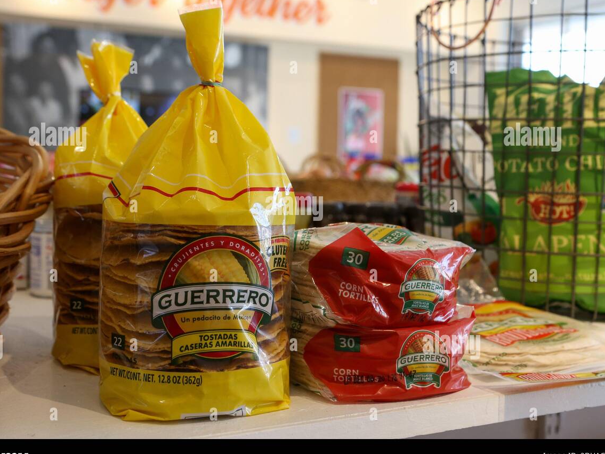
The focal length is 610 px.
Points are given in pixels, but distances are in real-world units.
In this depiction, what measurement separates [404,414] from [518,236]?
1.46 feet

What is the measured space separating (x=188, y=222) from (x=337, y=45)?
16.6 ft

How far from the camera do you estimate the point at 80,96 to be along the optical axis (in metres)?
4.84

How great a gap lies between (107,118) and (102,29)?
4.46 metres

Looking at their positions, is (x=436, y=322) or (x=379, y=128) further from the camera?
(x=379, y=128)

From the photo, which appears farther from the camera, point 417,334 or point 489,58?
point 489,58

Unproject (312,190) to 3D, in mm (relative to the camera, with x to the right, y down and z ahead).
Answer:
(25, -96, 1624)

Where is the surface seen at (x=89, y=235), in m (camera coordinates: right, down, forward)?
(-0.23, 0.01, 0.67)

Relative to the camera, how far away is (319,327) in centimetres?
60

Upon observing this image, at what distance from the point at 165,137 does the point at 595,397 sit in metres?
0.51

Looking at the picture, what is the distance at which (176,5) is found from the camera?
4.70m

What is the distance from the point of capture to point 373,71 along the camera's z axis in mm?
5920

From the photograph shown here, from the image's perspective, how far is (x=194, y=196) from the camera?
52 cm

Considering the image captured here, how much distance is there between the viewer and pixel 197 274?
1.69 feet

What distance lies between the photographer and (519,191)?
884 mm

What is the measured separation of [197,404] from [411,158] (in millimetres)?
3473

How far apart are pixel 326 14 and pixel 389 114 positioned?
1341mm

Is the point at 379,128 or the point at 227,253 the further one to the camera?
the point at 379,128

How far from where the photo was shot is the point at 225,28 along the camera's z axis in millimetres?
4965

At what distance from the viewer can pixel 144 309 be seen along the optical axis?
0.53m

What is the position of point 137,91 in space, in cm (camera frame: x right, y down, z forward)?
(-135, -110, 498)
